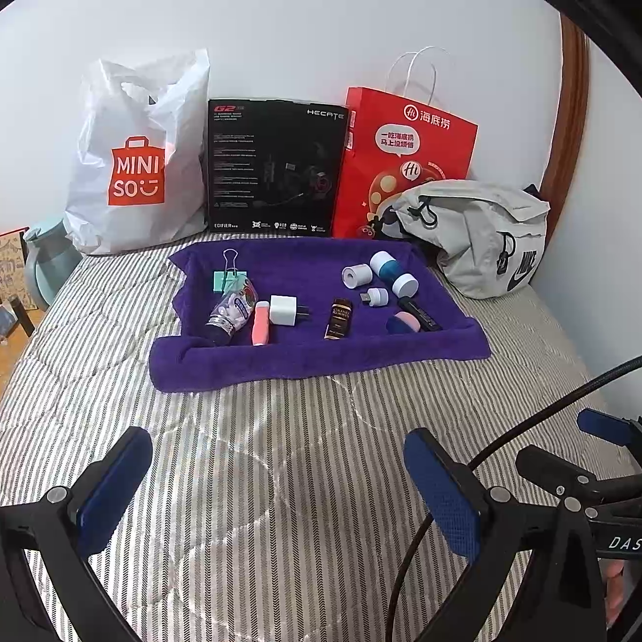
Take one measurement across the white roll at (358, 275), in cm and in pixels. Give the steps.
True size ≈ 4.3 cm
Endpoints: (341, 279), (372, 273)
Apparent size = sqrt((372 - 341)^2 + (279 - 273)^2) = 32 px
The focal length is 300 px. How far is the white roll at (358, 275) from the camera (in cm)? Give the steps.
Distance from the camera = focal length * true size / apparent size = 300 * 4.3 / 32 = 40.3 cm
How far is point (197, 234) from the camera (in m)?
0.488
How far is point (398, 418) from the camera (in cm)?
26.7
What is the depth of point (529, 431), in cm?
25.1
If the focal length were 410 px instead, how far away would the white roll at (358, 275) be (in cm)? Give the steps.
Distance from the camera = focal length * true size / apparent size = 410 * 4.3 / 32 = 55.1 cm
